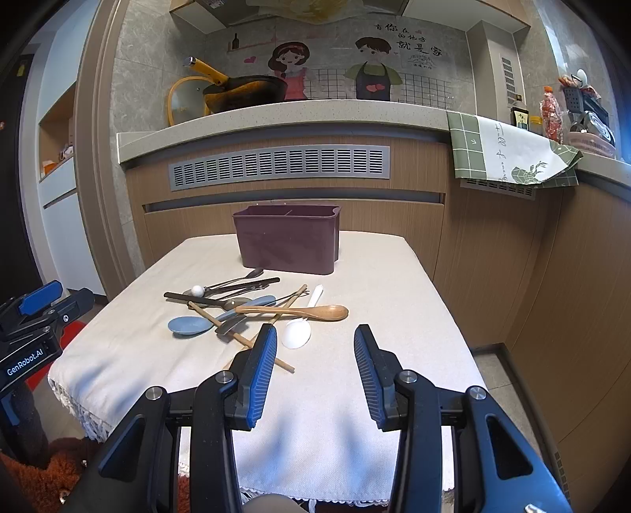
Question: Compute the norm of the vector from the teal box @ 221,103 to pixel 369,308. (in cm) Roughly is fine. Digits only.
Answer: No teal box visible

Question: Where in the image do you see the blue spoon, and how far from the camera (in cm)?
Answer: 189,325, 29 centimetres

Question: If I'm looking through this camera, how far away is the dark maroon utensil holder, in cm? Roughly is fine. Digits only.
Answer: 41

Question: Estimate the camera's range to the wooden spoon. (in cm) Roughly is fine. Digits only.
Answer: 31

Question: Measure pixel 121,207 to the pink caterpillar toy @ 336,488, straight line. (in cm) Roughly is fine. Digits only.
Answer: No pink caterpillar toy visible

